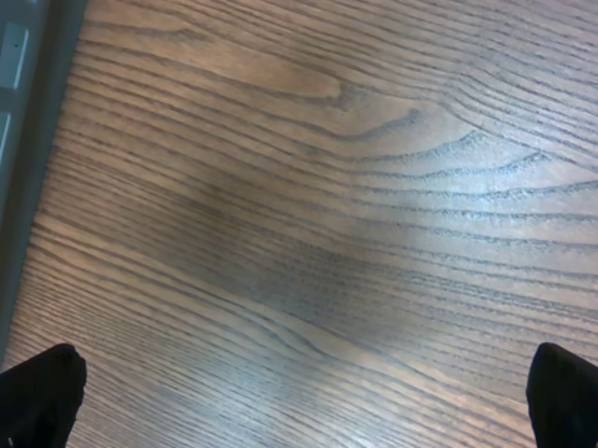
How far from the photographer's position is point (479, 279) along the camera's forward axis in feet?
0.667

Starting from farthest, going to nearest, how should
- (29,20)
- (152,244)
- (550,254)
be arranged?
(152,244) → (550,254) → (29,20)

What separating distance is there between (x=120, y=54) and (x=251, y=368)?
0.607 feet

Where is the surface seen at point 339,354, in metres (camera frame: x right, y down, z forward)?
(0.022, 0.070, 0.219)

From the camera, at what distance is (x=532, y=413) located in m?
0.091

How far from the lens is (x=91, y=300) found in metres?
0.235

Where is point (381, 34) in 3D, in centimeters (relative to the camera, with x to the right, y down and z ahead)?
(4.0, -9.1, 19.4)

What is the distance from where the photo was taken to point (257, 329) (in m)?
0.223

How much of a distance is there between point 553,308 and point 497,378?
0.046 meters

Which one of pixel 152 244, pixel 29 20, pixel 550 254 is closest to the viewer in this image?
pixel 29 20

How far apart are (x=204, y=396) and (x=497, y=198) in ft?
0.630

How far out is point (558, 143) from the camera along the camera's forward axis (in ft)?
0.623

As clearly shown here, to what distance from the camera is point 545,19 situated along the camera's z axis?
0.184m

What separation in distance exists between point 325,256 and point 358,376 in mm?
68

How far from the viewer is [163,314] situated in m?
0.230

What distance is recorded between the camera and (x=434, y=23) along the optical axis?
191mm

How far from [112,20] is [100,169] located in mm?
79

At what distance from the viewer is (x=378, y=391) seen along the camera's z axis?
0.717 ft

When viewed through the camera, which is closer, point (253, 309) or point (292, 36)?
point (292, 36)

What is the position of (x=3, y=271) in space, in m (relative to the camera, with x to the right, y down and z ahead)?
(-0.158, 0.026, 0.213)

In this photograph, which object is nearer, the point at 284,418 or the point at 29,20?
the point at 29,20

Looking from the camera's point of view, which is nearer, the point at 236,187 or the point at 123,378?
the point at 236,187

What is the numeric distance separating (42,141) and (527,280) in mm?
262
